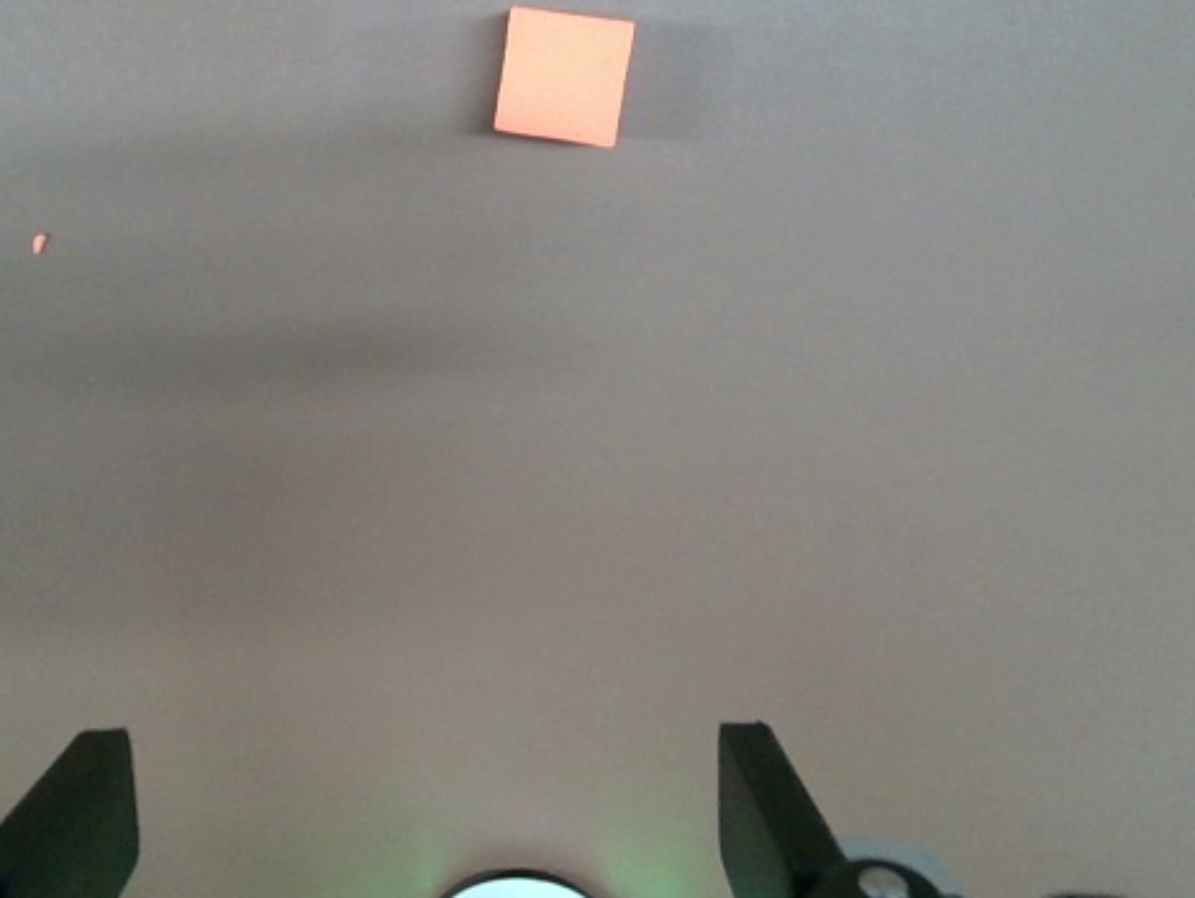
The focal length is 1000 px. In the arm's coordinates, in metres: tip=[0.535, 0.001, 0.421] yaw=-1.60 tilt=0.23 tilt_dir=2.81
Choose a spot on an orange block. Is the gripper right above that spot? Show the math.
Orange block: at (565, 78)
Going straight down, the gripper lands at: (519, 234)
Offset right in the image ≈ 0.025 m
Offset up in the image ≈ 0.088 m
Image right, in the arm's axes = (cos(yaw), sin(yaw)) = (cos(-1.60), sin(-1.60)) = (-0.029, -1.000)
Image up, in the arm's axes = (-sin(yaw), cos(yaw)) = (1.000, -0.029)
Move = offset right · image right + offset up · image up = 0.025 · (-0.029, -1.000) + 0.088 · (1.000, -0.029) = (0.087, -0.028) m
Target = tip + move = (0.535, 0.001) + (0.087, -0.028) = (0.622, -0.027) m
Length of the move = √(0.087² + (-0.028)²) = 0.091 m
Lined up (within 0.02 m)? 0.091 ≥ 0.02, so no
